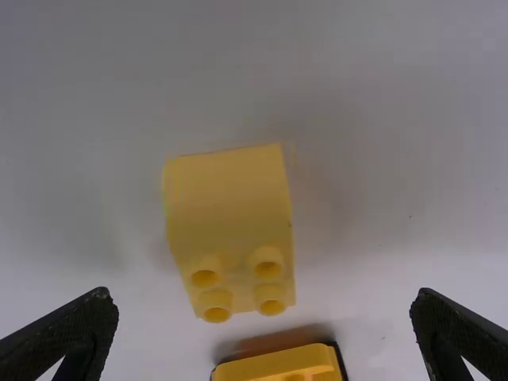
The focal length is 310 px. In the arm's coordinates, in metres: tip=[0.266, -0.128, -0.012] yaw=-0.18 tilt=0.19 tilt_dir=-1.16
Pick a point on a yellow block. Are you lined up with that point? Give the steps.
Yellow block: at (313, 361)
Going straight down, the gripper lands at: (262, 305)
Gap right in the picture ≈ 0.021 m
Gap up in the picture ≈ -0.045 m
Picture right, in the arm's axes = (cos(yaw), sin(yaw)) = (cos(-0.18), sin(-0.18)) = (0.984, -0.179)
Picture up, in the arm's axes = (-sin(yaw), cos(yaw)) = (0.179, 0.984)
Move = gap right × picture right + gap up × picture up = 0.021 × (0.984, -0.179) + (-0.045) × (0.179, 0.984) = (0.013, -0.048) m
New position = tip + move = (0.266, -0.128) + (0.013, -0.048) = (0.279, -0.176) m
Distance to move = √(0.013² + (-0.048)²) = 0.050 m
Lined up (within 0.02 m)? 0.050 ≥ 0.02, so no
